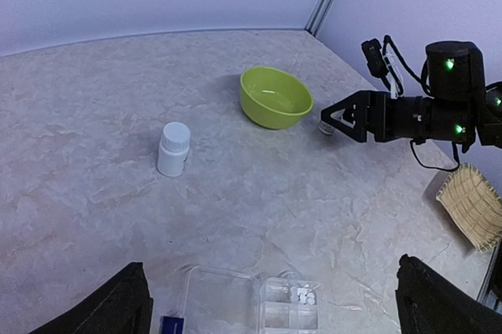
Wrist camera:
**In a selfie-style mirrored version of this photo, is the small white bottle near (173, 147) on the right side?**
Yes

**Going by the picture, should the small white bottle near (173, 147) be shifted left or right to make it more off-centre?**
Left

